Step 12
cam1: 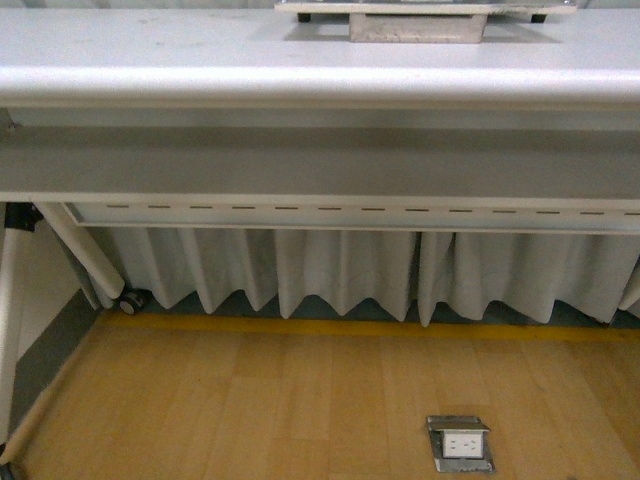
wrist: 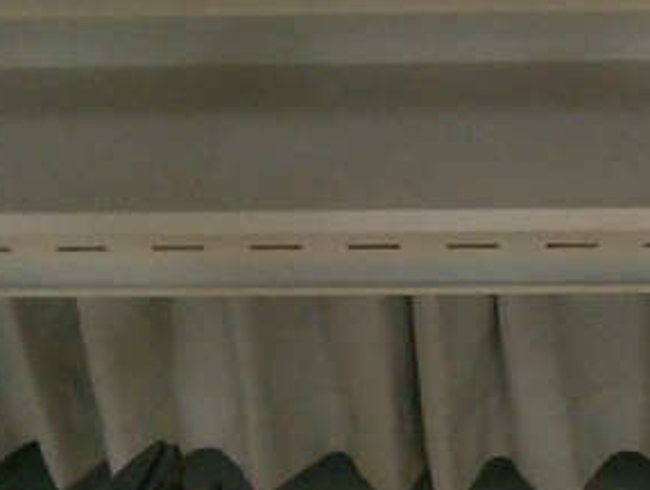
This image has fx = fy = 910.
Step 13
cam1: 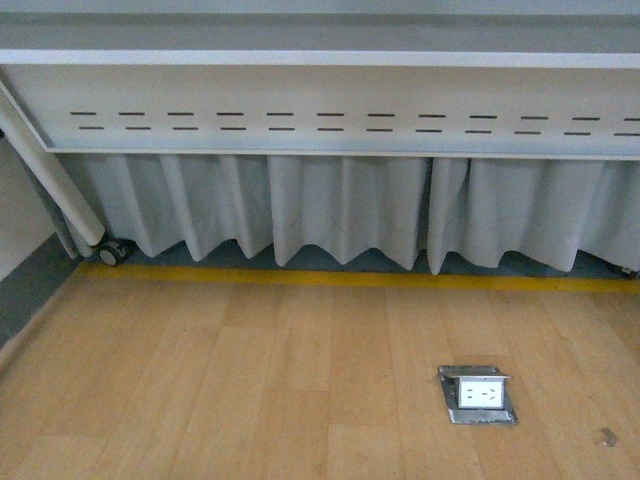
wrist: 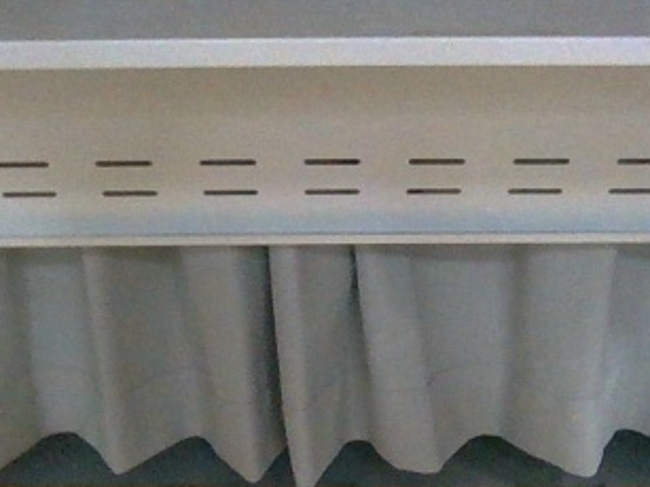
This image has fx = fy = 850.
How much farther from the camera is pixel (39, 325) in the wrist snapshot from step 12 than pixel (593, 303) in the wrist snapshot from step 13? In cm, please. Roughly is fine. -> 16 cm
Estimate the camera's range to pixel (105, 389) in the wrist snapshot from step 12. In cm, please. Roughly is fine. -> Roughly 97 cm
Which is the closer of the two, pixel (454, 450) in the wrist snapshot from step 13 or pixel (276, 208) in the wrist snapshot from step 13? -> Pixel (276, 208) in the wrist snapshot from step 13
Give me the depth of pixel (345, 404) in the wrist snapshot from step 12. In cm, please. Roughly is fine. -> Roughly 99 cm
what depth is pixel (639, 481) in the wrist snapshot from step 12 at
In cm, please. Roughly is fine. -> Roughly 95 cm
